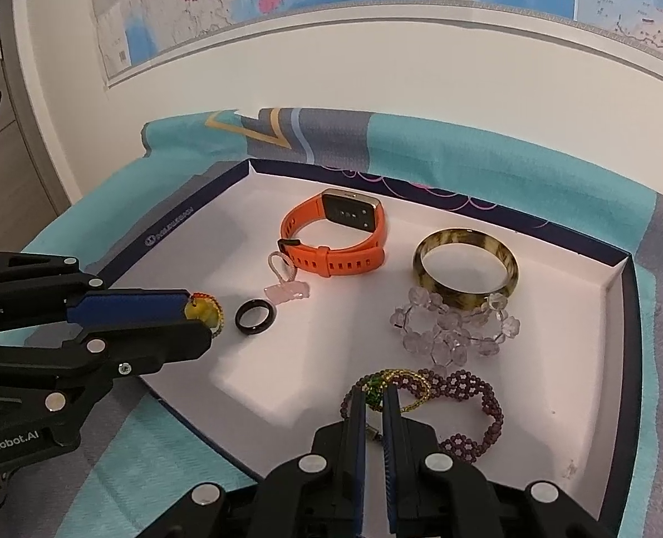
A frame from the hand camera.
Input: What is the depth value of pixel (184, 239)? Report lengths in inches. Number only.
Output: 9.7
Input: What is the depth value of pixel (165, 172)? Report lengths in inches. Number only.
Output: 15.7
Input: What is the depth value of pixel (512, 359)? Report lengths in inches. Number only.
Output: 5.6
